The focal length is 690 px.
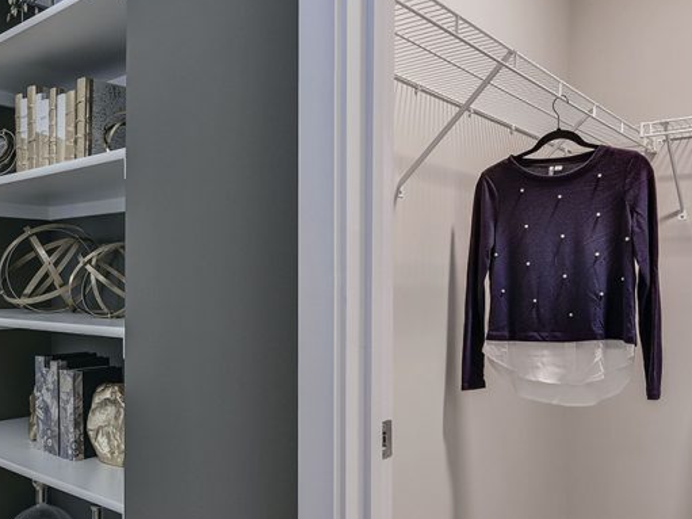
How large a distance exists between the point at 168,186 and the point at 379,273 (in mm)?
439

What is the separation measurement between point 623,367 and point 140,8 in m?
1.60

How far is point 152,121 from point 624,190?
141 cm

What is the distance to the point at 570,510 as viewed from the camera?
283 centimetres

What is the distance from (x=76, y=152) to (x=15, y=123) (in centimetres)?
42

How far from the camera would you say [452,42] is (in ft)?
6.39

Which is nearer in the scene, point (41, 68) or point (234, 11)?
point (234, 11)

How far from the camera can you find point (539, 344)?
208cm

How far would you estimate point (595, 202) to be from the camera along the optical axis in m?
2.10

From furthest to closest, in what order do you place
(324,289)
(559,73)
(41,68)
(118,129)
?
(559,73) → (41,68) → (118,129) → (324,289)

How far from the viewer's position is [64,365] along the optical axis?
1.70 metres

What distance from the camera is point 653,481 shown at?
2684mm

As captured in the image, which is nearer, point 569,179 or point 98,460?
point 98,460

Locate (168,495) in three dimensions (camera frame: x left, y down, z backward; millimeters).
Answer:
(316, 418, -1169)

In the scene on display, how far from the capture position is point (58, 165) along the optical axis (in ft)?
4.62

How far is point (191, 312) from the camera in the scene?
1144 mm

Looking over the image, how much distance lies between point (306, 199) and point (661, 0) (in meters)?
2.27

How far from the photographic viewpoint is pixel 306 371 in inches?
38.2

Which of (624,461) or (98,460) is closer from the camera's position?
(98,460)

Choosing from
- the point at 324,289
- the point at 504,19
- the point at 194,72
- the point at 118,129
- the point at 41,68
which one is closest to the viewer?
the point at 324,289

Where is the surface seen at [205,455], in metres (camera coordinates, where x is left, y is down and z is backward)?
(0.24, 0.33, -1.12)

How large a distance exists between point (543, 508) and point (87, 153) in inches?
81.1

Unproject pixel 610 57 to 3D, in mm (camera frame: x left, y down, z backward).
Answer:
(-971, -755, -2818)
